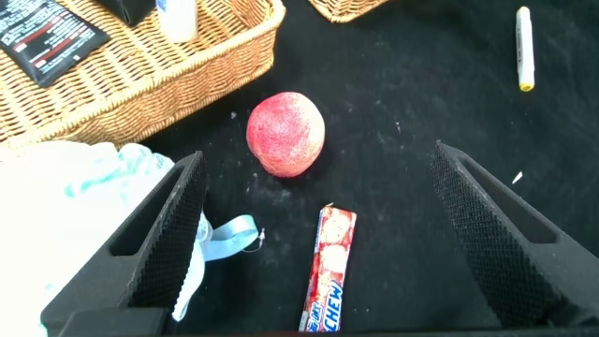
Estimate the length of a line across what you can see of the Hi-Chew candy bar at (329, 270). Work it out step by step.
Real span ≈ 2.8 cm
Opposite edges: (312, 267), (346, 273)
Span in the image = √((346 − 312)² + (273 − 267)²) = 35 px
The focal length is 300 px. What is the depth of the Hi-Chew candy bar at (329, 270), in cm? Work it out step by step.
Depth = focal length × real span / span in the image = 300 × 2.8 / 35 = 24.0 cm
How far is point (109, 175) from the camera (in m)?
0.173
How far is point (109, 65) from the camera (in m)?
0.287
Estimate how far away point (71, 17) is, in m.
0.278
